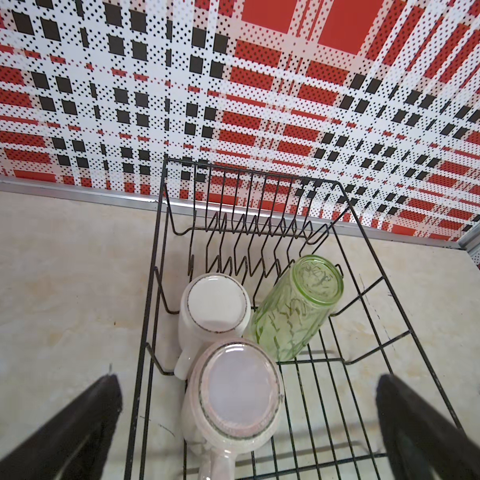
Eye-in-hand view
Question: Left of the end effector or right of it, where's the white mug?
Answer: Left!

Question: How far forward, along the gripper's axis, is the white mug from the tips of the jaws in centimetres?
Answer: 18.4cm in the pointing direction.

